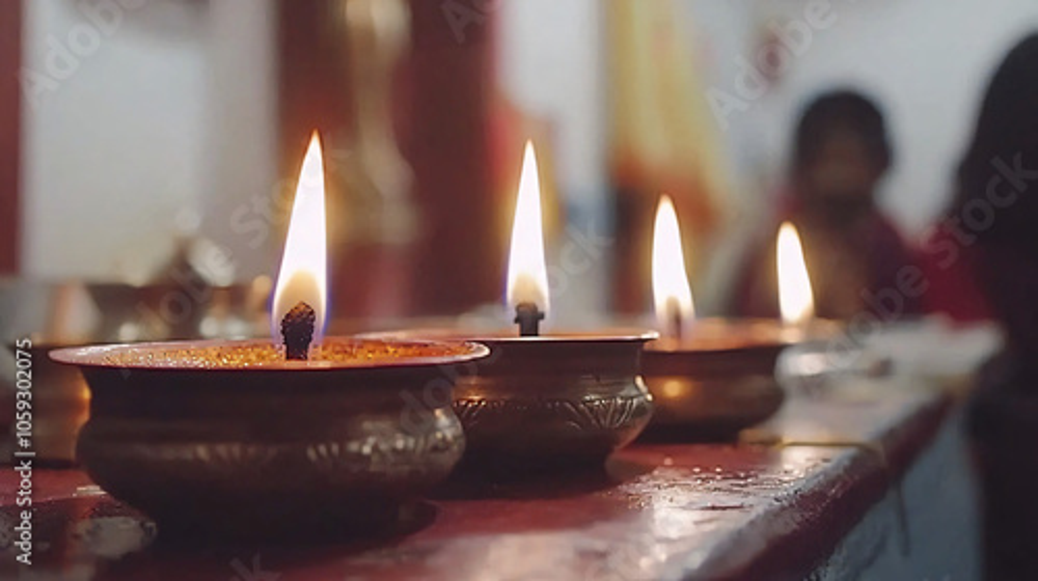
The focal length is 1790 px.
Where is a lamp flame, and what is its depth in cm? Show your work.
Location: (304, 247)
Edges: (281, 341), (316, 131)
Apparent size = √((316 - 281)² + (341 - 131)²) = 213 px
Real size ≈ 5.2 cm
Distance from the camera = focal length × real size / apparent size = 1790 × 5.2 / 213 = 43.7 cm
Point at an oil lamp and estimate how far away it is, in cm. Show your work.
Location: (272, 413)
Edges: (77, 443), (484, 351)
Apparent size = √((484 - 77)² + (443 - 351)²) = 417 px
Real size ≈ 8.8 cm
Distance from the camera = focal length × real size / apparent size = 1790 × 8.8 / 417 = 37.8 cm
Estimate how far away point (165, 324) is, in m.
0.538
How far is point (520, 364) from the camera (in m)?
0.465
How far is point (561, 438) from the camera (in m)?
0.463
